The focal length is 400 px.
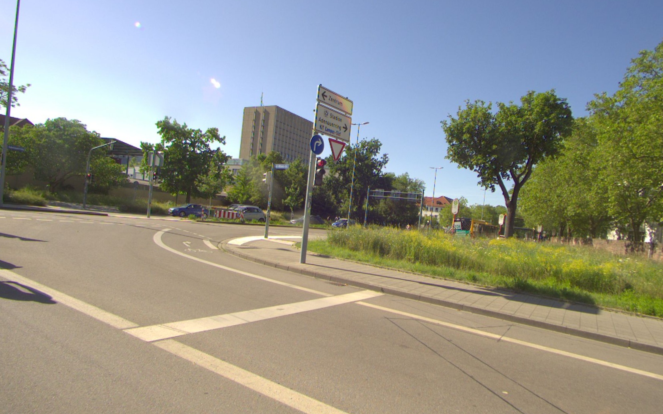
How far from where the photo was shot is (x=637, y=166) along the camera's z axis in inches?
1372

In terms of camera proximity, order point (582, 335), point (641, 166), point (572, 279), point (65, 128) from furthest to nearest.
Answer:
point (65, 128), point (641, 166), point (572, 279), point (582, 335)

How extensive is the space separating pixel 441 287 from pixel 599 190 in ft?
107

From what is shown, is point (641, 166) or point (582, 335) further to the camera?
point (641, 166)

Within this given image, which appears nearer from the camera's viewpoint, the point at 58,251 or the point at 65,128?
the point at 58,251

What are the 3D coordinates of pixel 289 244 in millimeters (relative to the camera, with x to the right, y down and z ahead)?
(-1847, 1597, 17587)

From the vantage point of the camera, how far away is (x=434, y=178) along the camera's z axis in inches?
2885

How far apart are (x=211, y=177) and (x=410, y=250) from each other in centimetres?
3683

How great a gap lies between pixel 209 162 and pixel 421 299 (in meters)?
49.1

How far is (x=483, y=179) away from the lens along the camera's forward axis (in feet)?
83.8

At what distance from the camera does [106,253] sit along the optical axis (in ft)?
34.2

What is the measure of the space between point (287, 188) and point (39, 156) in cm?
3749

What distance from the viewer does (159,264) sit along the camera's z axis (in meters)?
9.83

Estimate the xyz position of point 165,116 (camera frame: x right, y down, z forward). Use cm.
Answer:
(-2116, -1105, 5205)

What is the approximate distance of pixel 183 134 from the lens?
5400 centimetres

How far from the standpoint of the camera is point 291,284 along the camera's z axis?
9176 mm

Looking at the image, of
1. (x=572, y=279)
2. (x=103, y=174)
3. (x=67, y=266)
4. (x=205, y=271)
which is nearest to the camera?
(x=67, y=266)

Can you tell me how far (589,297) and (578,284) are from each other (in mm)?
1320

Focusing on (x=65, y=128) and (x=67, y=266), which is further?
(x=65, y=128)

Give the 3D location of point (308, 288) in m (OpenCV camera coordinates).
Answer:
(-0.52, 1.78, 8.89)

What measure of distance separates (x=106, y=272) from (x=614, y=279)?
13042 mm

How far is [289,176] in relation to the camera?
80.8 meters

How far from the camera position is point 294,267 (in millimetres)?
11370
